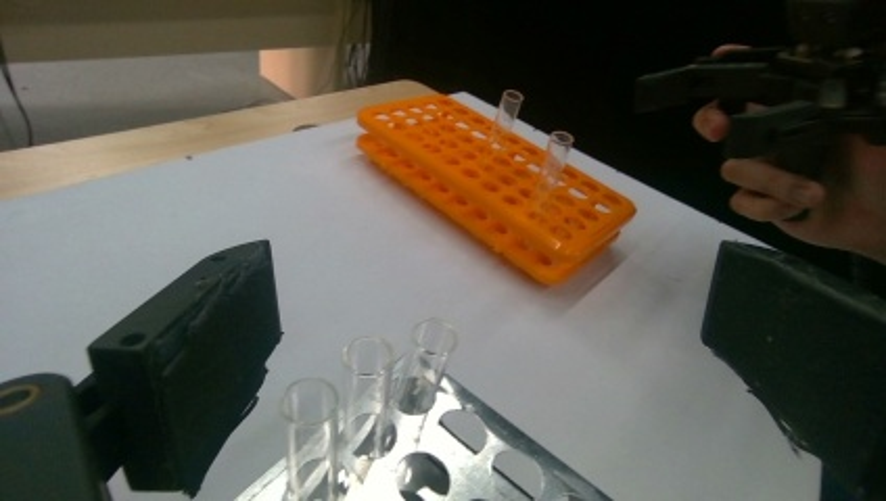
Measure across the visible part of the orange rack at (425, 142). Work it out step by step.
Physical size ≈ 24.6 cm
Edge pixels: (362, 110), (600, 250)
Size in the image = √((600 − 362)² + (250 − 110)²) = 276 px
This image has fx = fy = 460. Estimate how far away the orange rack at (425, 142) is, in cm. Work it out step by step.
Depth = focal length × physical size ÷ size in the image = 460 × 24.6 ÷ 276 = 41.0 cm
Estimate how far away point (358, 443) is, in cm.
15.2
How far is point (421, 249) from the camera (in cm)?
36.0
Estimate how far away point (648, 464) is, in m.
0.254
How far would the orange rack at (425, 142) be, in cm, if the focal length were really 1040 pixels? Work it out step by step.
Depth = focal length × physical size ÷ size in the image = 1040 × 24.6 ÷ 276 = 92.7 cm
